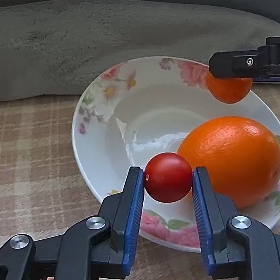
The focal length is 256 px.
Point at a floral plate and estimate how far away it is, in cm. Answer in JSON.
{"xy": [99, 98], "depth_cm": 19.4}
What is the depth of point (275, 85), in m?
0.331
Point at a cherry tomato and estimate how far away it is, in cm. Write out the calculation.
Position in the image: (167, 177)
Endpoints: (168, 152), (168, 203)
Size in the image = 203 - 152 = 51 px
True size ≈ 2.5 cm
Depth = focal length × true size / size in the image = 256 × 2.5 / 51 = 12.5 cm
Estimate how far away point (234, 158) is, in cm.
14.5
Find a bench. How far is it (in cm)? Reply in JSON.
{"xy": [7, 165], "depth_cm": 16.2}
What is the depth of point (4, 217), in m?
0.136
